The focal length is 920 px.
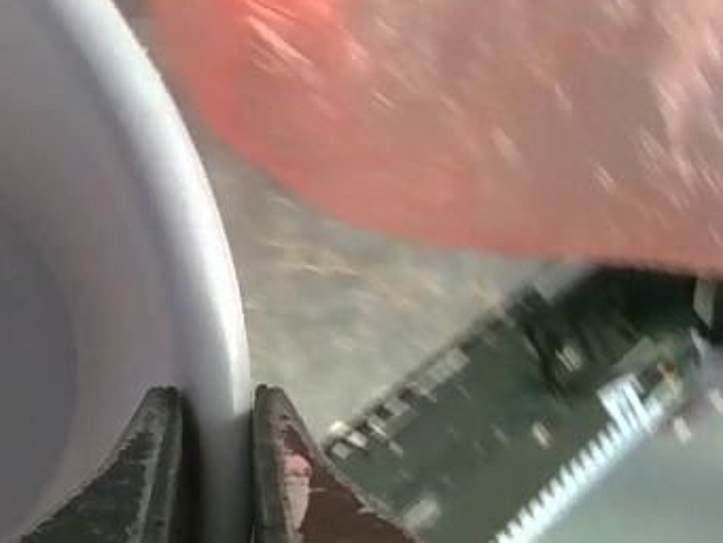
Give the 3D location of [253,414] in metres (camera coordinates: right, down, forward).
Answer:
(-0.015, 0.019, 0.122)

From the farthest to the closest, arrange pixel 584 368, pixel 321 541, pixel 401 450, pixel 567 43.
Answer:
pixel 584 368
pixel 401 450
pixel 567 43
pixel 321 541

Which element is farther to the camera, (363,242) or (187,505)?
(363,242)

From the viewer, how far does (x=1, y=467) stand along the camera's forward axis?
203 mm

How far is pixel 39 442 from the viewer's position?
0.667 ft

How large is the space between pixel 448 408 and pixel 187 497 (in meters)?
0.487

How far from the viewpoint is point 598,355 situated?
63.8 cm

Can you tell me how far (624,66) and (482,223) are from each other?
7.7 centimetres

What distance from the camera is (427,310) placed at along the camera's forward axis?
569 millimetres

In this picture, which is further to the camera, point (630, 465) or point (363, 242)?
point (630, 465)

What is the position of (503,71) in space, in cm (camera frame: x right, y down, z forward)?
(4.9, -7.2, 34.2)

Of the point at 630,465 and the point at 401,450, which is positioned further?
the point at 630,465

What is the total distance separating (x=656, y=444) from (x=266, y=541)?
63.8cm

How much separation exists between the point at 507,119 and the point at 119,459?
26.8cm

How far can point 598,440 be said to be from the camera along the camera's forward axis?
0.640 metres

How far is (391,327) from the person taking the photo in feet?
1.811

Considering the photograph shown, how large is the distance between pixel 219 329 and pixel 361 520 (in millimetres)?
43

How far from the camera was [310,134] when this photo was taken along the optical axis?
1.197 feet

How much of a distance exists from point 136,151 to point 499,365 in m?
0.493

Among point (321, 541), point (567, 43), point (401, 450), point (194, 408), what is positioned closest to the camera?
point (321, 541)

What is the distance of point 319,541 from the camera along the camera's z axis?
8.2 cm

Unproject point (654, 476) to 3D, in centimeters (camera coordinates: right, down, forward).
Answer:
(20.0, 14.3, 67.0)

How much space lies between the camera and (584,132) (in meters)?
0.337
